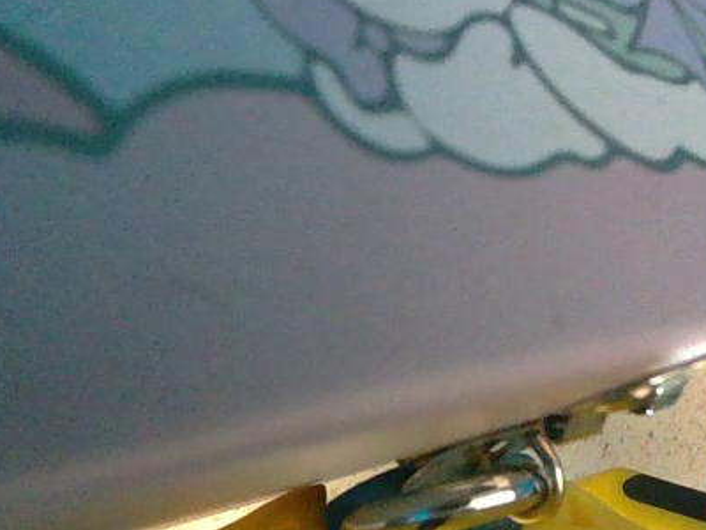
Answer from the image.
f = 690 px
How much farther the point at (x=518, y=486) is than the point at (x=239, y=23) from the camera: 2.2 cm.
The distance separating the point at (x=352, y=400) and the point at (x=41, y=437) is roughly 1.6 cm.
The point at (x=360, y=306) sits 4.2 cm from the camera.
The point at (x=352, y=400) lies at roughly 4.1 cm from the camera.
